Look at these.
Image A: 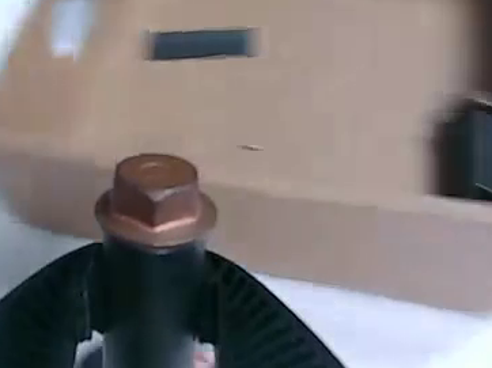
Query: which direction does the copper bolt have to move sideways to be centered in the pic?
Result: right
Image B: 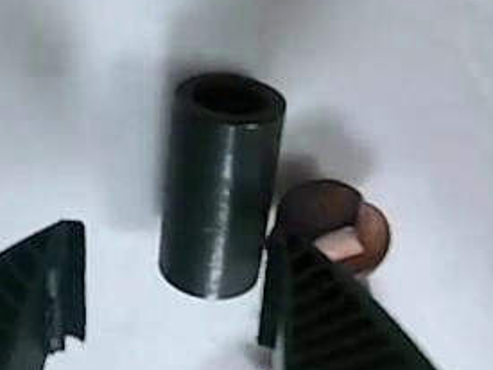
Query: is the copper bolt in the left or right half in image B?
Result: right
